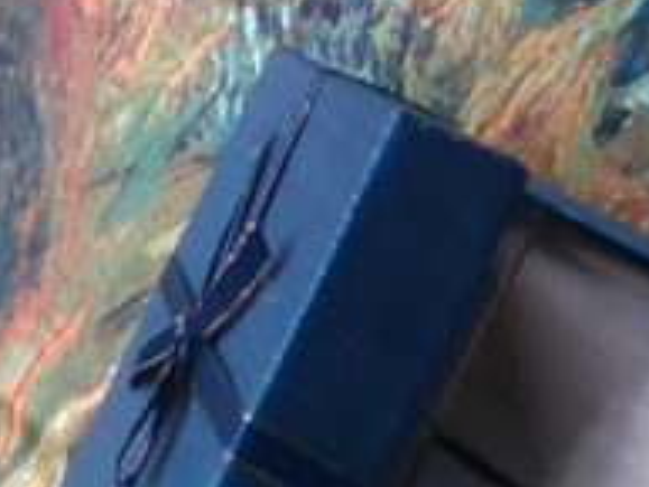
**Question:** Between point (613, 176) and point (287, 213), what's closest to the camera?
**Answer:** point (287, 213)

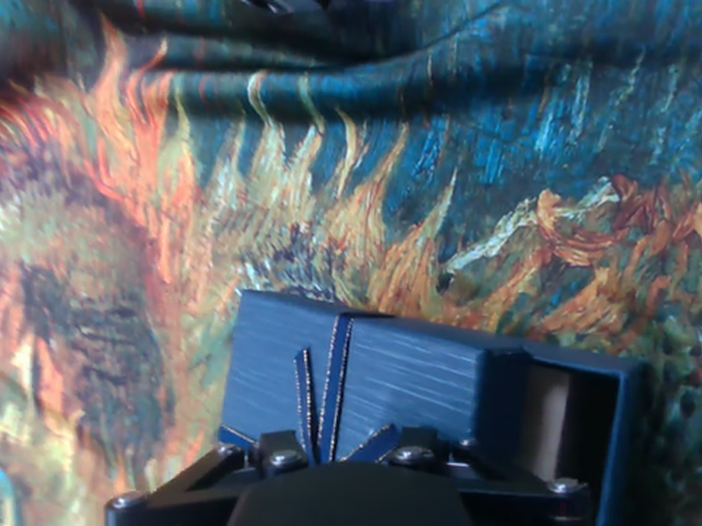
**Question:** Between point (21, 360) and point (247, 281), what's closest to the camera?
**Answer:** point (247, 281)

